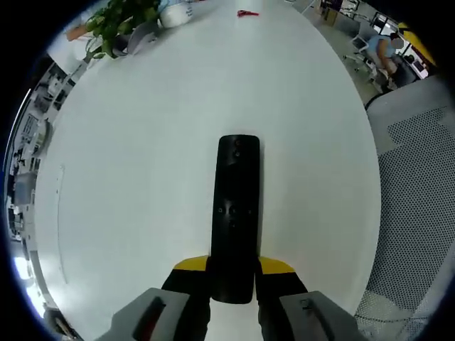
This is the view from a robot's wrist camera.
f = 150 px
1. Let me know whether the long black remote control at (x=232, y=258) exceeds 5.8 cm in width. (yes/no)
No
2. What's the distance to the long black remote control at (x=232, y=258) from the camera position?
Approx. 10.3 cm
